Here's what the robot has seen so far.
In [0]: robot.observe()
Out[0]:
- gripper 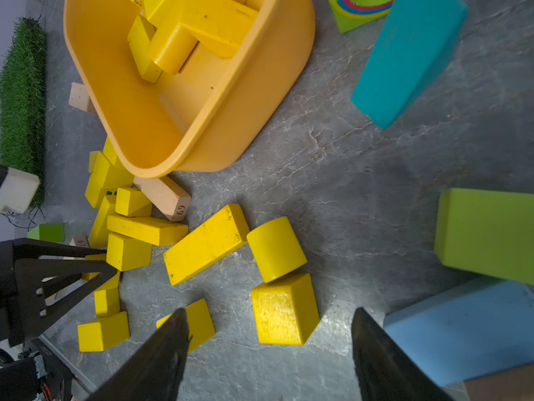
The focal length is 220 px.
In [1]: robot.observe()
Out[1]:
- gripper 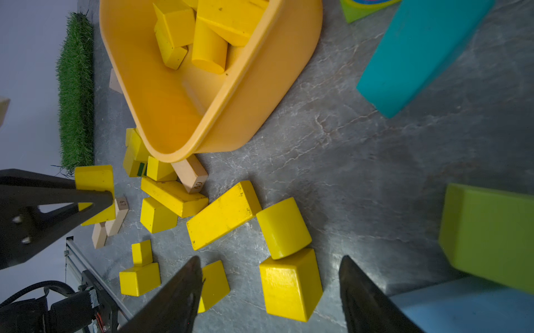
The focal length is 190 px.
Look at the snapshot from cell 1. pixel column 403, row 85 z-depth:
4 in
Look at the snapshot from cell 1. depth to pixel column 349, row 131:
5 in
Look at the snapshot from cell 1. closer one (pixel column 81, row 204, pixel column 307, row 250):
pixel column 307, row 250
